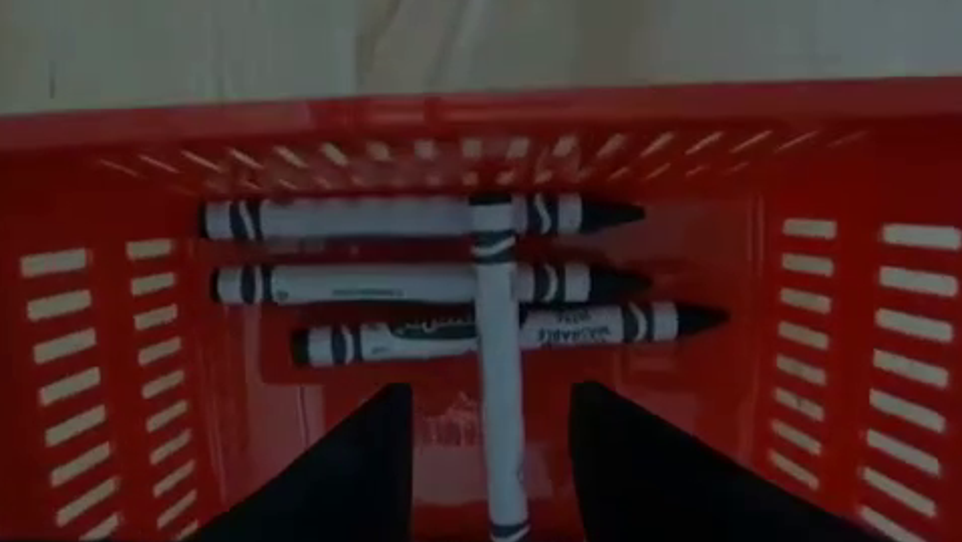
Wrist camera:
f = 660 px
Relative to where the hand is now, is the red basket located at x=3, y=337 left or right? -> For the red basket located at x=3, y=337, it's left.
